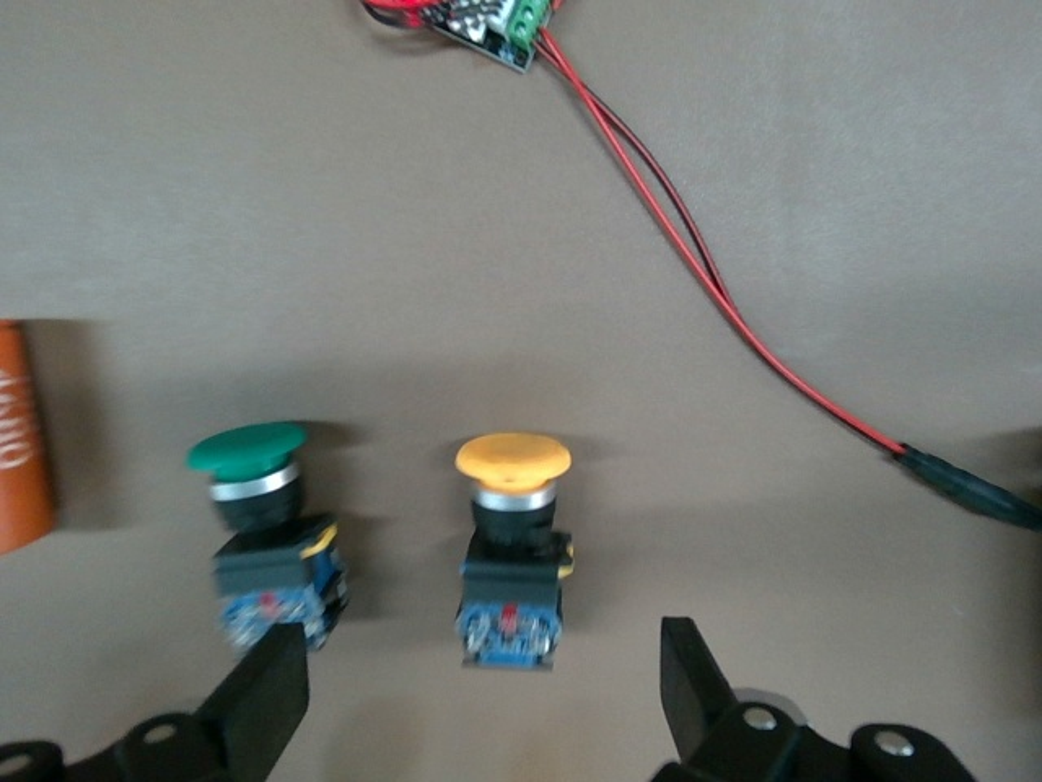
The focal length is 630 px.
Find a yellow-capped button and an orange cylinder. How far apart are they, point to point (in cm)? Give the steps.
Yellow-capped button: pixel (512, 463), depth ≈ 20.2 cm
Orange cylinder: pixel (26, 504), depth ≈ 22.0 cm
Gap across the image ≈ 17.2 cm
Depth gap = 22.0 - 20.2 = 1.8 cm
Distance = sqrt(gap across the image^2 + depth gap^2) = sqrt(17.2^2 + 1.8^2) = 17.3 cm
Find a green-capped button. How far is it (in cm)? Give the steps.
Pixel: (240, 455)
Edges: (188, 465), (303, 442)
Span in pixels = sqrt((303 - 188)^2 + (465 - 442)^2) = 117 px
True span ≈ 3.7 cm
Distance = focal length * true span / span in pixels = 630 * 3.7 / 117 = 19.9 cm
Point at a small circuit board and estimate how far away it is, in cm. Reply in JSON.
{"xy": [500, 28], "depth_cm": 20.1}
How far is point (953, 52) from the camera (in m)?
0.21
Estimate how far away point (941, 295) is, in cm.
22.0
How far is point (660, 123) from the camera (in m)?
0.21
